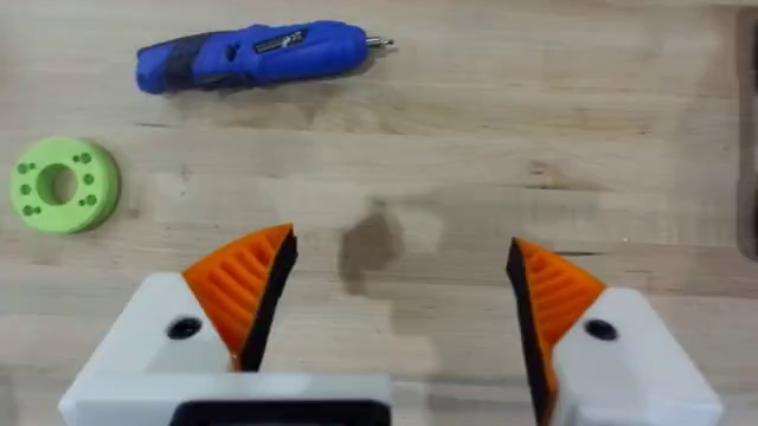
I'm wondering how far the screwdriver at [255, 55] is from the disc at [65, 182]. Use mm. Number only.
219
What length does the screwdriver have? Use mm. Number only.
229
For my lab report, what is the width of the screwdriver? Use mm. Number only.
53
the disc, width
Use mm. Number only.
96
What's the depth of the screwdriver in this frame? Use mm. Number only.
369
